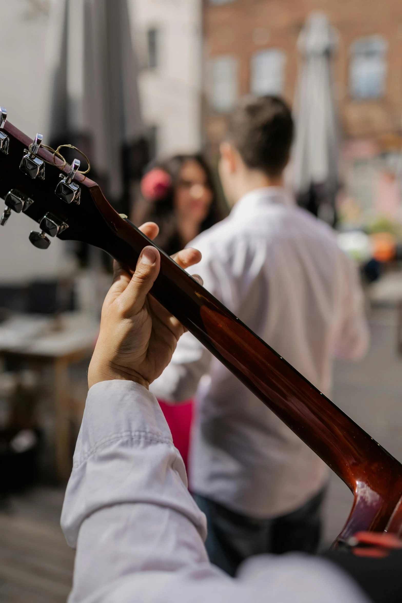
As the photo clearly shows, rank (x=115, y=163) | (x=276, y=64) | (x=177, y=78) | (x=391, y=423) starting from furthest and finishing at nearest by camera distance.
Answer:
(x=276, y=64)
(x=177, y=78)
(x=391, y=423)
(x=115, y=163)

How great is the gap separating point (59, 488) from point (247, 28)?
1180cm

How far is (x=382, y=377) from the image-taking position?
3809 millimetres

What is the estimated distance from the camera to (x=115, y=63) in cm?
221

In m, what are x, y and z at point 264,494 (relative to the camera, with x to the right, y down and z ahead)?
(0.16, 0.50, 1.24)

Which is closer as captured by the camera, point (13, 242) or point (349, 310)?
point (349, 310)

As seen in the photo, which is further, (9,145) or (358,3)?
(358,3)

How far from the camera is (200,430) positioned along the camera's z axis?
1.27 meters

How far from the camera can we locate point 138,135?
2.36 metres

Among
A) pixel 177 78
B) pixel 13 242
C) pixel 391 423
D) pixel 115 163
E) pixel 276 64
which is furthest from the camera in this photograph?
pixel 276 64

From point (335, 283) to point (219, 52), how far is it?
11937 mm

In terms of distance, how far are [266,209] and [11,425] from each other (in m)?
1.85

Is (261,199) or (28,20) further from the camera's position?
(28,20)

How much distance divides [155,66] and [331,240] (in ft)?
31.5

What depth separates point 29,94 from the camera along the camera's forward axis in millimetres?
3346

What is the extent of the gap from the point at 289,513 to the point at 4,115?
123cm

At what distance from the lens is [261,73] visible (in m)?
11.6

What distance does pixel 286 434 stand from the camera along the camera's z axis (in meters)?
1.25

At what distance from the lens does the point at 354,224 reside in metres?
8.83

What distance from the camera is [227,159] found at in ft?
4.53

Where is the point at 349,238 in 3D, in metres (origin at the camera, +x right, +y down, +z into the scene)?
(2.07, -0.87, 6.69)

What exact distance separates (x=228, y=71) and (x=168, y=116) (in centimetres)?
331

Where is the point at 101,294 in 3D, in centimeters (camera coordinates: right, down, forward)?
(-50, -4, 244)
